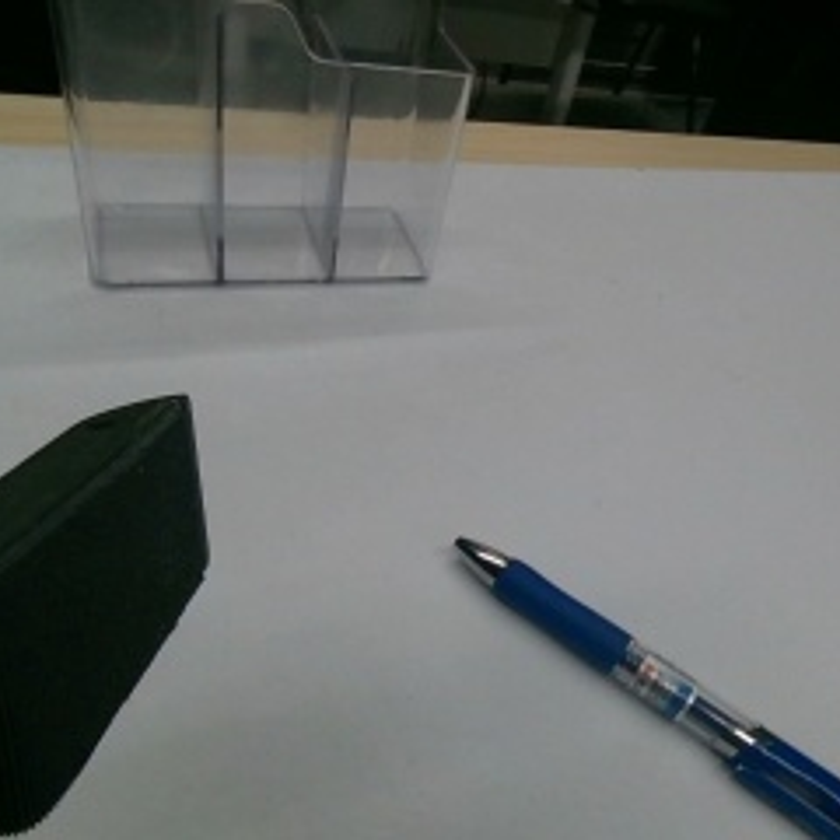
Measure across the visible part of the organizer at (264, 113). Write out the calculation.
Actual span: about 12.4 cm
Edges: (71, 143), (456, 143)
Span in the image = 456 - 71 = 385 px
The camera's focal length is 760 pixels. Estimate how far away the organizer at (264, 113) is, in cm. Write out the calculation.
Distance = focal length * actual span / span in the image = 760 * 12.4 / 385 = 24.5 cm
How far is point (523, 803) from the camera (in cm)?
17.4
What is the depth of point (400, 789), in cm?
17.0
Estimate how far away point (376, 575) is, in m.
0.207
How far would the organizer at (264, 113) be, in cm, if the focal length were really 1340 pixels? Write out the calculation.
Distance = focal length * actual span / span in the image = 1340 * 12.4 / 385 = 43.2 cm
